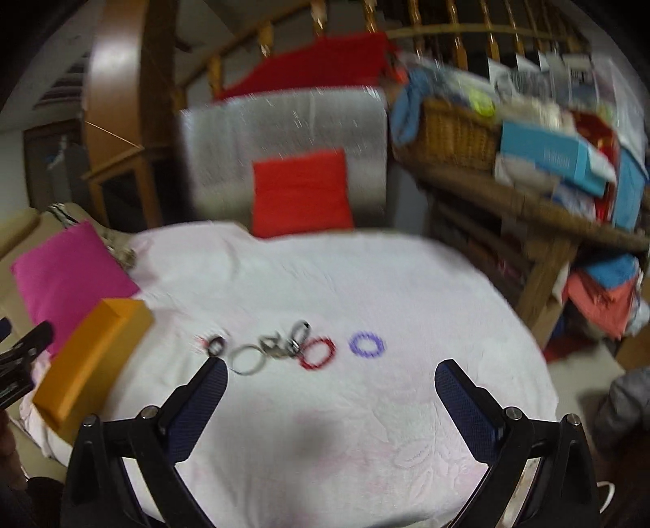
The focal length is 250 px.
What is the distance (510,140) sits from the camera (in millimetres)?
498

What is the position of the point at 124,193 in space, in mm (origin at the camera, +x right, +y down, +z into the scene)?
(-964, -435, 820)

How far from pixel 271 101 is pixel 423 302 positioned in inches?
40.04

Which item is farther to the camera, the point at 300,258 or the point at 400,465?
the point at 300,258

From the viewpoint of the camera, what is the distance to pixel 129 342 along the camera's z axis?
1.274 ft

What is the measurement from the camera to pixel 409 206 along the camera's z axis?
46.74 inches

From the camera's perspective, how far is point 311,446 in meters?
0.270

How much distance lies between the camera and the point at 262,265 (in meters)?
0.674

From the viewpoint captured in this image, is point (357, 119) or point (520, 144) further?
point (357, 119)

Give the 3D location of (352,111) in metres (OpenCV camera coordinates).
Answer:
(0.101, -0.760, 0.895)

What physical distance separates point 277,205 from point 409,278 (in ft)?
2.043

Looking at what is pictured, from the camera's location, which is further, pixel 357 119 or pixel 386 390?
pixel 357 119

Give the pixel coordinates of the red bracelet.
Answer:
(317, 351)

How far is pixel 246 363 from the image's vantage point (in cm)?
38.7

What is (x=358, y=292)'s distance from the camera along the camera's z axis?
538 mm

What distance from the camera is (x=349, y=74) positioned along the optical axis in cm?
79.9

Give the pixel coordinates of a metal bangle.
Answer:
(249, 359)

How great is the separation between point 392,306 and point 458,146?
0.557 meters

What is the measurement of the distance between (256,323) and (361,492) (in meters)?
0.349
